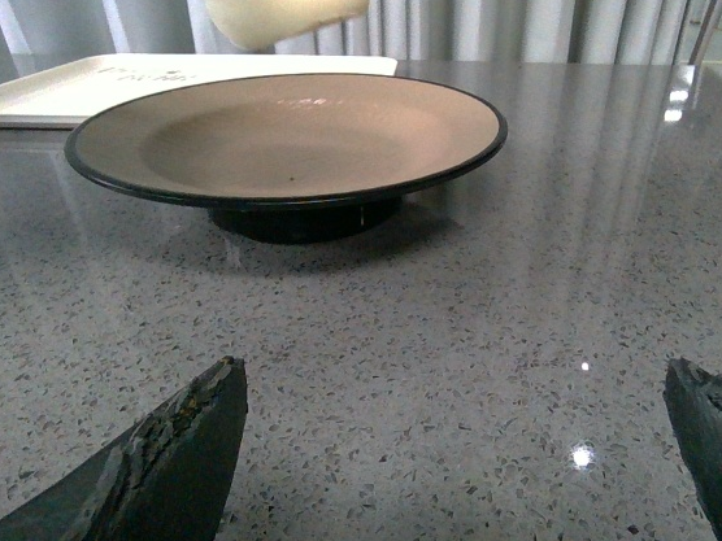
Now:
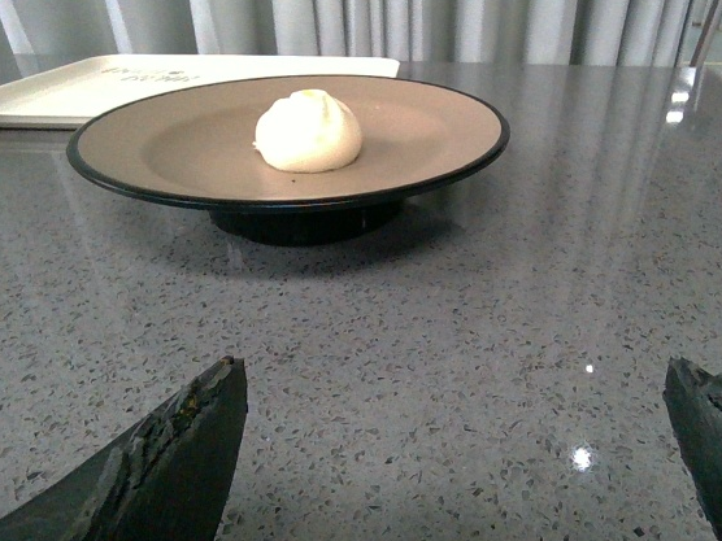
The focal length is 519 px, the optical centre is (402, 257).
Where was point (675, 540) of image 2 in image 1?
[670, 537]
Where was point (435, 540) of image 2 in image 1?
[429, 538]
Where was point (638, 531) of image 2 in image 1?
[632, 528]
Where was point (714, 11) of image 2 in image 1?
[713, 9]
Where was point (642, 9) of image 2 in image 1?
[640, 8]
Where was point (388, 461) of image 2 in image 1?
[383, 459]
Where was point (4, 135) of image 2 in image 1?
[1, 135]
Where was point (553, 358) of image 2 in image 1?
[549, 356]
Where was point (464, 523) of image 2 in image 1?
[457, 521]
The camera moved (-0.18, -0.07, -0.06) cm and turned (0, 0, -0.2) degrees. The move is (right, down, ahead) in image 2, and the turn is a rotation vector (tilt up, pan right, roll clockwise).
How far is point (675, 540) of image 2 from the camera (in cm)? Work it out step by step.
Same point in image 1: (670, 537)
Lens distortion: small
Without the rotation = (670, 537) rotated by (0, 0, 0.2) degrees = (669, 538)
Disparity in x = 669 - 675 = -6 px, too small to triangulate
Estimated depth ≈ 12.8 cm
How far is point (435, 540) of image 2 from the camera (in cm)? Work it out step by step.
Same point in image 1: (429, 538)
Lens distortion: small
Without the rotation = (429, 538) rotated by (0, 0, 0.2) degrees = (428, 538)
Disparity in x = 428 - 435 = -7 px, too small to triangulate
Estimated depth ≈ 12.8 cm
